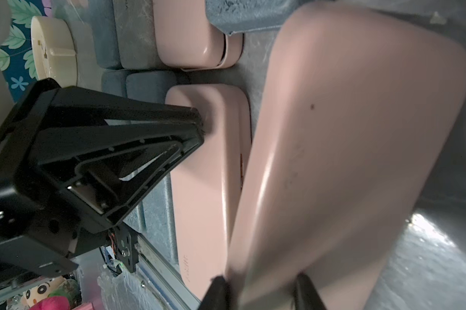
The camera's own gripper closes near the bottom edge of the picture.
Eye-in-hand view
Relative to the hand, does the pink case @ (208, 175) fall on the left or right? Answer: The answer is left.
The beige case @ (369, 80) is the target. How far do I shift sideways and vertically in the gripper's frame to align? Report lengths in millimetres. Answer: Move 33 millimetres to the right and 70 millimetres up.
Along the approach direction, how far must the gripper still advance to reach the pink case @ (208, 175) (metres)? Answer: About 0.087 metres along the axis.
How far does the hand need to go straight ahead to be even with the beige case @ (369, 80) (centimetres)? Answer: Still 1.1 centimetres.
